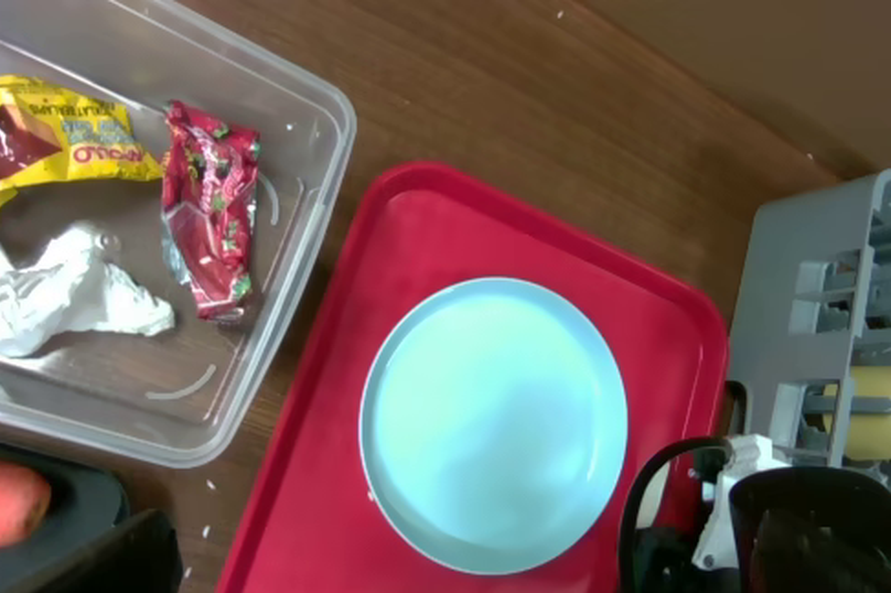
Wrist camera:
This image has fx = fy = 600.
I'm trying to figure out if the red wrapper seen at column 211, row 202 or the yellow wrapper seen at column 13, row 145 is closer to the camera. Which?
the yellow wrapper

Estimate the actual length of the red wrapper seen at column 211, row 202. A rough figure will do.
11 cm

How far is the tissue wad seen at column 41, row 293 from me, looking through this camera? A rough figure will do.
29 cm

